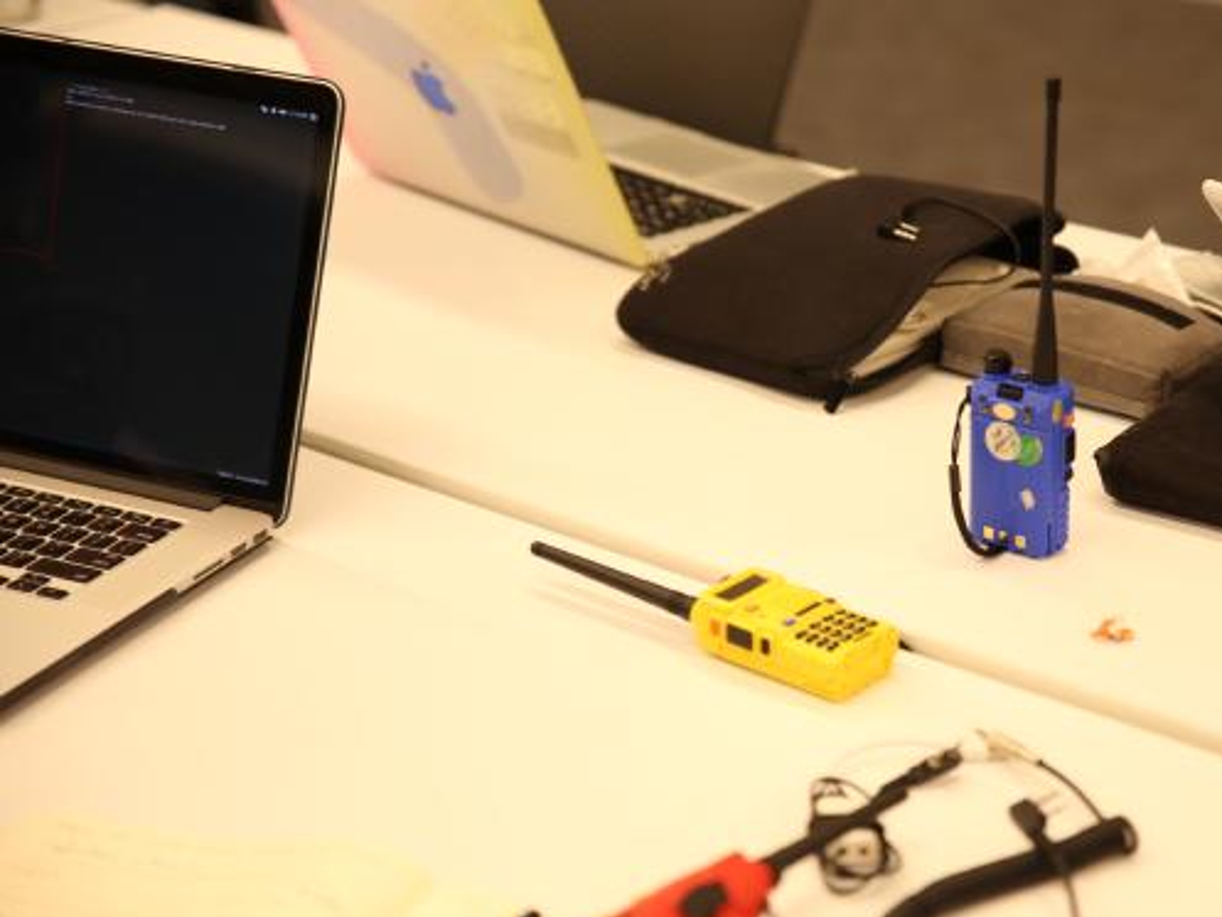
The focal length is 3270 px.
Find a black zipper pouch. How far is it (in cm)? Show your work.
Location: (824, 283)
Endpoints: (633, 338), (1060, 220)
Size in pixels = sqrt((1060 - 633)^2 + (338 - 220)^2) = 443 px
Actual size: about 29.2 cm
Depth = focal length * actual size / size in pixels = 3270 * 29.2 / 443 = 215.5 cm
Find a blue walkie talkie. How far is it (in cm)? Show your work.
Location: (1026, 424)
Endpoints: (1011, 551), (1056, 79)
Size in pixels = sqrt((1056 - 1011)^2 + (551 - 79)^2) = 474 px
Actual size: about 26.8 cm
Depth = focal length * actual size / size in pixels = 3270 * 26.8 / 474 = 184.9 cm
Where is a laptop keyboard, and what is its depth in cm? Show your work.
Location: (667, 205)
Endpoints: (618, 188), (741, 210)
Size in pixels = sqrt((741 - 618)^2 + (210 - 188)^2) = 125 px
Actual size: about 9.1 cm
Depth = focal length * actual size / size in pixels = 3270 * 9.1 / 125 = 238.1 cm
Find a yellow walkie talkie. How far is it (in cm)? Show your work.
Location: (763, 623)
Endpoints: (532, 549), (886, 662)
Size in pixels = sqrt((886 - 532)^2 + (662 - 549)^2) = 372 px
Actual size: about 20.1 cm
Depth = focal length * actual size / size in pixels = 3270 * 20.1 / 372 = 176.7 cm
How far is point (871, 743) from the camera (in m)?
1.709
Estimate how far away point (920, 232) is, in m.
2.170
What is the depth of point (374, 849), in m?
1.617
